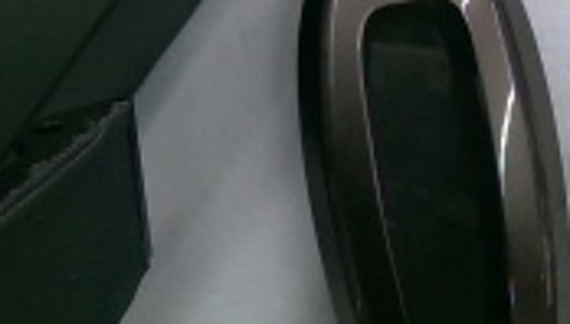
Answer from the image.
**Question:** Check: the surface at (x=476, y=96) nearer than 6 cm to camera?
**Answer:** no

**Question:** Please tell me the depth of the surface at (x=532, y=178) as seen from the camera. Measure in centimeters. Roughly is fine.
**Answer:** about 11 cm

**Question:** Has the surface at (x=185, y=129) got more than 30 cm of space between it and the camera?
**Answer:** no

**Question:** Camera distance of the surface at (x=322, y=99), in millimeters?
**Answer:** about 115 mm

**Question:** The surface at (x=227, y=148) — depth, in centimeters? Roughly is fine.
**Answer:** about 13 cm

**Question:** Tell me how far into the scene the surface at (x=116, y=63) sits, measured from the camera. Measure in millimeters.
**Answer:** about 121 mm

